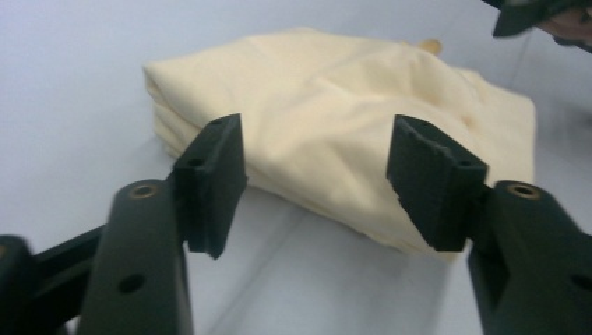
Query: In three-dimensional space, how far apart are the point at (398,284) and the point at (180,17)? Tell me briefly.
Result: Close to 28.1cm.
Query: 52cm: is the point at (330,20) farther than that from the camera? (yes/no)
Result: No.
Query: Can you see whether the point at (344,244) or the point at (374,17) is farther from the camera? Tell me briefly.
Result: It would be the point at (374,17).
